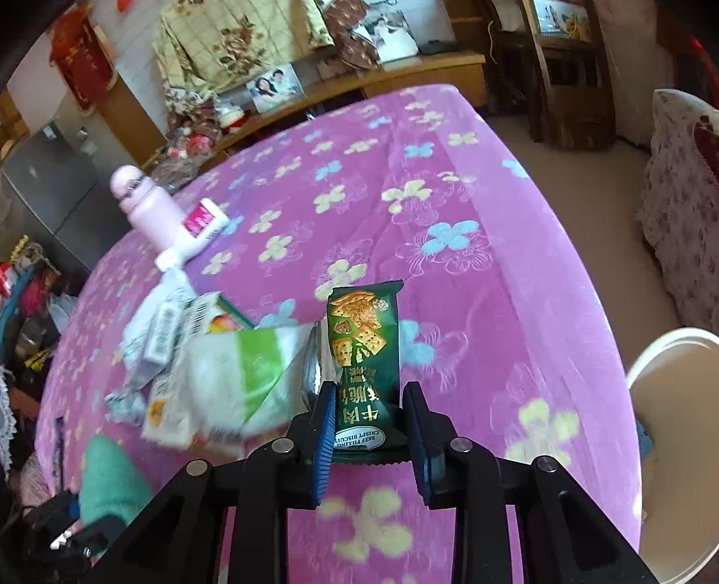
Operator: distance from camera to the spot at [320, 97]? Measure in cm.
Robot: 103.8
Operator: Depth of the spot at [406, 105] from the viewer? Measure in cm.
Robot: 41.1
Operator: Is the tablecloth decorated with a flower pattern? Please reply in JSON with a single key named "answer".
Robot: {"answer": "yes"}
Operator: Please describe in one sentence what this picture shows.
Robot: The picture shows a black gripper reaching towards a packaged snack on a table with a floral cloth, with a bottle and assorted packaging to the left and household furniture in the background.
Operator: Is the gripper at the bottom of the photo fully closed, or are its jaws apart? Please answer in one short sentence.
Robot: The gripper is open, with its jaws apart.
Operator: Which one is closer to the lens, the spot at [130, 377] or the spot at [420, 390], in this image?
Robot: spot at [420, 390]
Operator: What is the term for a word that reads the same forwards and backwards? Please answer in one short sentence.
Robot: Such a word is called a palindrome.
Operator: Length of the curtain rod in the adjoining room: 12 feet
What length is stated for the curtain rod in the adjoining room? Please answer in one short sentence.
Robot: The stated length of the curtain rod is 12 feet.
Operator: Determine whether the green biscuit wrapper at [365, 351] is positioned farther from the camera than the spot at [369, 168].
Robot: no
